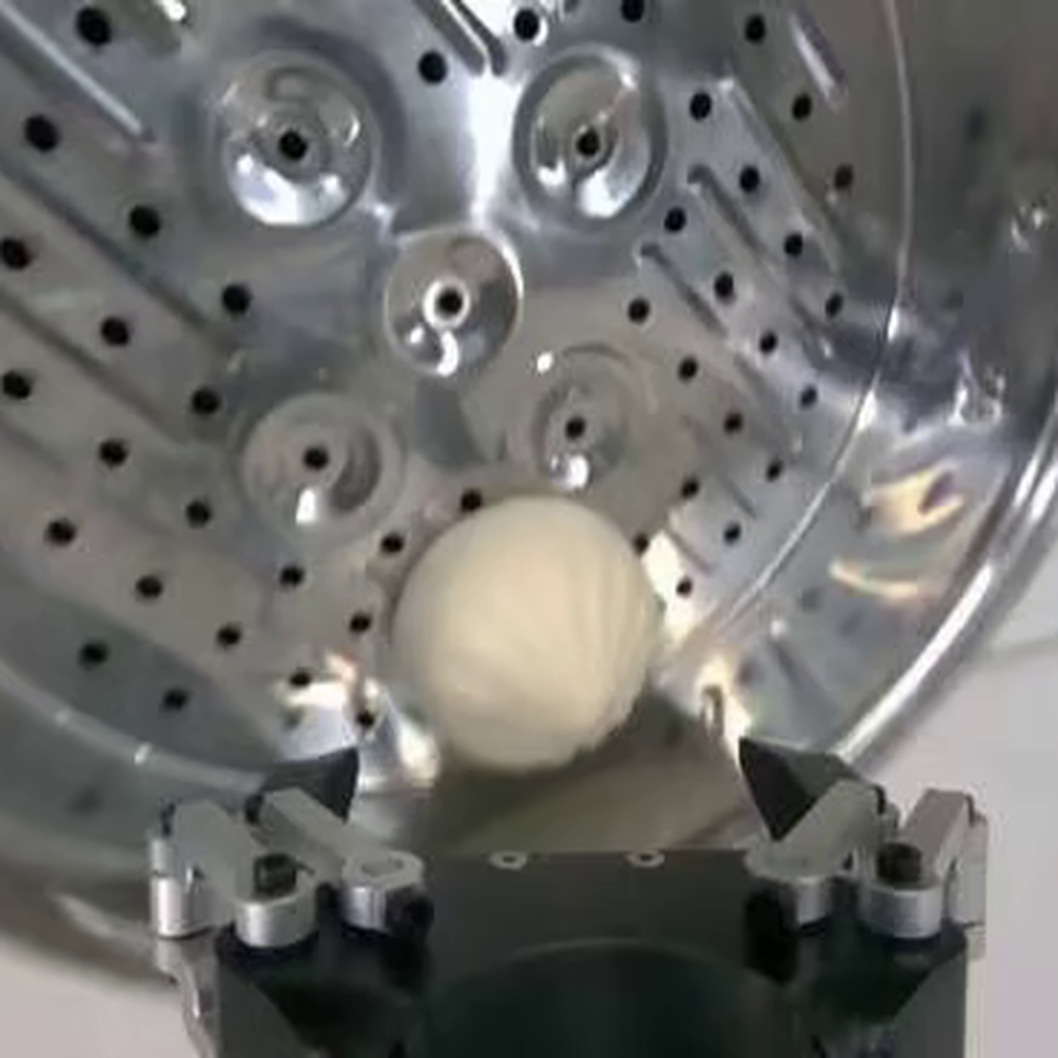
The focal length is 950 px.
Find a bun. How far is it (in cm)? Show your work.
Position in the image: (524, 631)
Edge pixels: (434, 543), (617, 726)
Span in the image = √((617 - 434)² + (726 - 543)²) = 259 px
Actual span ≈ 6.5 cm
Depth = focal length × actual span / span in the image = 950 × 6.5 / 259 = 23.8 cm
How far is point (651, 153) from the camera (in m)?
0.237
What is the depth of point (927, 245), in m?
0.274
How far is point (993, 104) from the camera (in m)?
0.237
